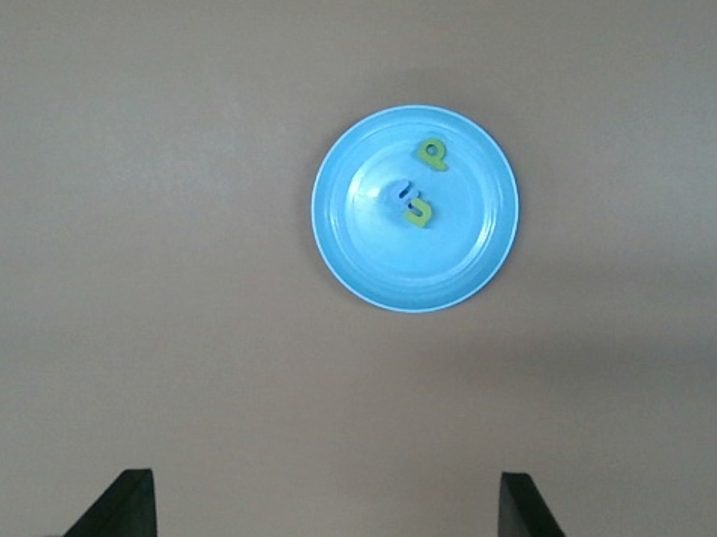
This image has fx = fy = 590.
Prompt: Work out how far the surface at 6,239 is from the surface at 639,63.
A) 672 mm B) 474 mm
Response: A

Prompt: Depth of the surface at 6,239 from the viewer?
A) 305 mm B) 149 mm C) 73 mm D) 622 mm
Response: D

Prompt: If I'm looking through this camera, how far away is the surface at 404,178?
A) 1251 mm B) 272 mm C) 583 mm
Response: C

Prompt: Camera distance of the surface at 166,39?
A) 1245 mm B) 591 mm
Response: B

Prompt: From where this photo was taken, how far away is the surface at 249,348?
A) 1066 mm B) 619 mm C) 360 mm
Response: B

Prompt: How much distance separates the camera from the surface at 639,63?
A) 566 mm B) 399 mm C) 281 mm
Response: A

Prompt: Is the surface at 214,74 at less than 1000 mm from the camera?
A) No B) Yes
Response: B

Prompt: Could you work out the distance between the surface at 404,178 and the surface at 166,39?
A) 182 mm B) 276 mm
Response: B

